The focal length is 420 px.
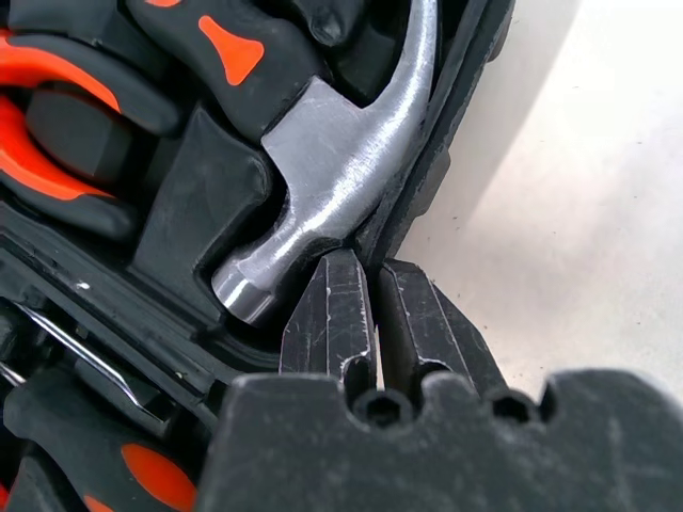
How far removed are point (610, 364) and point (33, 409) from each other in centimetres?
17.8

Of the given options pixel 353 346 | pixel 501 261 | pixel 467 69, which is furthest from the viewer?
pixel 501 261

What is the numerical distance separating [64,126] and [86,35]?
0.029m

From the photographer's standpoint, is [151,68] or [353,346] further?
[151,68]

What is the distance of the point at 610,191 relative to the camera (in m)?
0.112

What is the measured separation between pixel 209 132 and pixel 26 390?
111mm

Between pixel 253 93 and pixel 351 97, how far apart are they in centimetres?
2.6

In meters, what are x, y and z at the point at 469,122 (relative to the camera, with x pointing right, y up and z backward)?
(0.038, 0.039, -0.124)

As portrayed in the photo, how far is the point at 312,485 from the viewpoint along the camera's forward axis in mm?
42

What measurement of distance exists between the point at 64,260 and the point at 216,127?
0.215ft

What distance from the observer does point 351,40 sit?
0.360ft

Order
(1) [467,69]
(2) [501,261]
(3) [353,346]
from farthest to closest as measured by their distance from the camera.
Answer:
(2) [501,261], (1) [467,69], (3) [353,346]

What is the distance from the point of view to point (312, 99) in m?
0.108

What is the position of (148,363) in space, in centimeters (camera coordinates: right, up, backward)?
(-5.7, -3.3, -12.5)

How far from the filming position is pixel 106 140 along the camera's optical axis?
130 millimetres

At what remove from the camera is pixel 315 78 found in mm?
108

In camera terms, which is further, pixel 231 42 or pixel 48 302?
pixel 48 302

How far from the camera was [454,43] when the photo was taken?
97mm

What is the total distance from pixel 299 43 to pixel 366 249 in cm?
5.7

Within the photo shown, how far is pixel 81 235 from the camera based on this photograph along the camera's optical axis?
133mm

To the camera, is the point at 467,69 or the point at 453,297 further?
the point at 453,297

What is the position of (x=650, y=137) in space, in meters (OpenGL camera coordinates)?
(0.081, 0.031, -0.110)

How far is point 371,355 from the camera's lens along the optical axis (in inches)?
2.56
